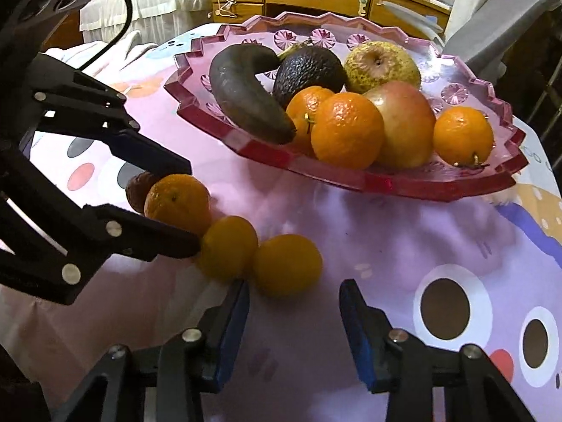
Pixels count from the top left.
Operator: Determine whether the small orange is narrower than 8cm. (Y/N)
Robot: Y.
